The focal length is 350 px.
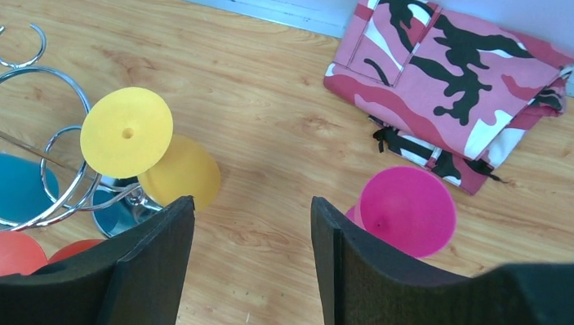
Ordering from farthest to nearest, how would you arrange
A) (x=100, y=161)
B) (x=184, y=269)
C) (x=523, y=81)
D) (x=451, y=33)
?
(x=451, y=33) > (x=523, y=81) > (x=100, y=161) > (x=184, y=269)

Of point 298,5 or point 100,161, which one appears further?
point 298,5

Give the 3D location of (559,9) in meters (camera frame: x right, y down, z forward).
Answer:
(0.327, -0.184, 0.438)

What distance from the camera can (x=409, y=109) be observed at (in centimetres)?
46.2

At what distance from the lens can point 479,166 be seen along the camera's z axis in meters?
0.460

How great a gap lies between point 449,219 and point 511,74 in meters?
0.232

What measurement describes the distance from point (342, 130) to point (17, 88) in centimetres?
54.0

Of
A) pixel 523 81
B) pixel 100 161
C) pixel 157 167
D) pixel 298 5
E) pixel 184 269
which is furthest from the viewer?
pixel 298 5

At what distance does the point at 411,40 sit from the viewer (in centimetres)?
46.5

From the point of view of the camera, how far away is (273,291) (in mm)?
455

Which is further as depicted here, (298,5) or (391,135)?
(298,5)

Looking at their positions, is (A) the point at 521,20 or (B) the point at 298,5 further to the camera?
(B) the point at 298,5

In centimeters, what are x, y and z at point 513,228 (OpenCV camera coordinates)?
(29.3, 8.5, 47.0)

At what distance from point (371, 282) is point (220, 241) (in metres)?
0.431

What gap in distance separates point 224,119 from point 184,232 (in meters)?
0.413

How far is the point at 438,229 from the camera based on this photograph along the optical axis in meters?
0.324

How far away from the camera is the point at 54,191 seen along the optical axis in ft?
1.277

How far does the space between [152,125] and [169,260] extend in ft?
0.600

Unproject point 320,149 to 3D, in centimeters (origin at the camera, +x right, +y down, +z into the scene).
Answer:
(4.7, -1.9, 51.0)

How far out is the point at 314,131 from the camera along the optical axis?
1.699 feet

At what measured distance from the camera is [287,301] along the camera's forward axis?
0.452 m

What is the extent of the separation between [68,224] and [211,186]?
0.241 m

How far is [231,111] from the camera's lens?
1.745 ft
